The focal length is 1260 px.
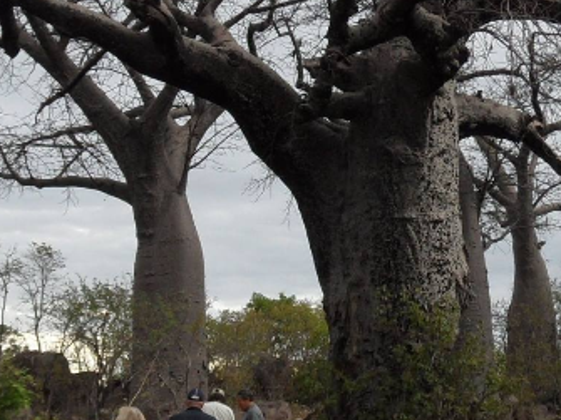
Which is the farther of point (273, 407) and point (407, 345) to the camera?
point (273, 407)

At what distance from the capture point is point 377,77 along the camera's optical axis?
41.4 ft

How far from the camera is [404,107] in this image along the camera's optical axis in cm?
1236

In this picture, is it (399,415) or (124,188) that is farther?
(124,188)

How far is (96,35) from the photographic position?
39.2ft

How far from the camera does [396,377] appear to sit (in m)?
12.0

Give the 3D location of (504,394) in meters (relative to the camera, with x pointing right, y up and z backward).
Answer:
(2.44, -2.00, -13.46)

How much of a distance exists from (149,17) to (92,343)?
4.71m

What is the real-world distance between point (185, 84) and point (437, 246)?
2.91m

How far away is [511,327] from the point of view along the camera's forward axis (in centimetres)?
1865

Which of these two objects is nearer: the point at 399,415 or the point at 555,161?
the point at 399,415

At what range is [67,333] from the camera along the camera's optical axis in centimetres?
1497

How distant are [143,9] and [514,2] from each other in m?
3.25

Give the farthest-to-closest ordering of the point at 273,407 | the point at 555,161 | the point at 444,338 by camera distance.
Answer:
1. the point at 273,407
2. the point at 555,161
3. the point at 444,338

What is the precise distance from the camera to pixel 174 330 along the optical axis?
47.0 ft

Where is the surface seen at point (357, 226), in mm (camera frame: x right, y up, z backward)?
(764, -166, -12460)

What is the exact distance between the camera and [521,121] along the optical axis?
14394mm

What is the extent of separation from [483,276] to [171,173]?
16.8 ft

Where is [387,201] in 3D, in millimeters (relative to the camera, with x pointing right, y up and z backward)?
(1041, 81, -12207)

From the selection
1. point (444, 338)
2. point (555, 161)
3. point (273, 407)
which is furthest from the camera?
point (273, 407)

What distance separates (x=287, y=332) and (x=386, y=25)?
13.8 m

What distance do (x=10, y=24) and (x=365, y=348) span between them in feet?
14.6

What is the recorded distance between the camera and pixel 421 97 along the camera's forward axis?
12.3m
